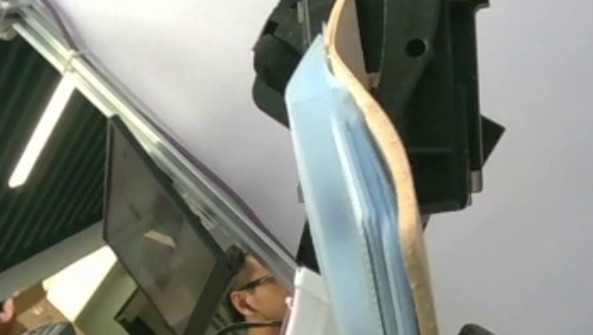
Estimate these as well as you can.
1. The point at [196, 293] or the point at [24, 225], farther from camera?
The farther one is the point at [24, 225].
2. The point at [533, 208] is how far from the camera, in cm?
It's roughly 72.1 centimeters from the lens.
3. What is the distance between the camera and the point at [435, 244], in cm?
It's 77.7 centimeters away.
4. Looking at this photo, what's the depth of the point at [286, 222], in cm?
Estimated at 83.0 centimeters.
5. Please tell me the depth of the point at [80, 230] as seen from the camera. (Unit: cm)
Close to 482.0 centimeters.
